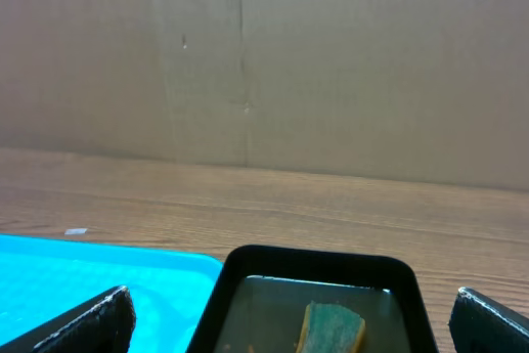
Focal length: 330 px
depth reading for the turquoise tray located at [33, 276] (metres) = 0.36
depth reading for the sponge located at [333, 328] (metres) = 0.27
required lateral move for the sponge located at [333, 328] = right
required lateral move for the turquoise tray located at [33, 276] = left
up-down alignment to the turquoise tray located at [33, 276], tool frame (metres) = 0.17 down
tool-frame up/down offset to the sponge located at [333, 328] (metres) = 0.15 down
